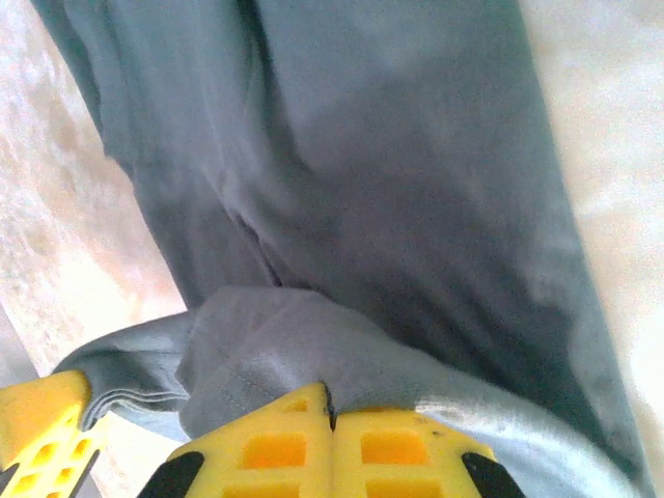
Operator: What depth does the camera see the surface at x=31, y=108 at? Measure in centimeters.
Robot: The depth is 30.7 centimeters.
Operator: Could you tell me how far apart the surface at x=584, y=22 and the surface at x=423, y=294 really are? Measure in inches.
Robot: approx 4.1 inches
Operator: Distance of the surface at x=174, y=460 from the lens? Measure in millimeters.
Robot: 61 millimeters, roughly.
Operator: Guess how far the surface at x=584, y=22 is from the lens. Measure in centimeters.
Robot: The depth is 11.7 centimeters.
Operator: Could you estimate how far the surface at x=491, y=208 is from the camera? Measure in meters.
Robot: It's roughly 0.146 meters from the lens.
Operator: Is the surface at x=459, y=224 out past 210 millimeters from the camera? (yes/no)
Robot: no
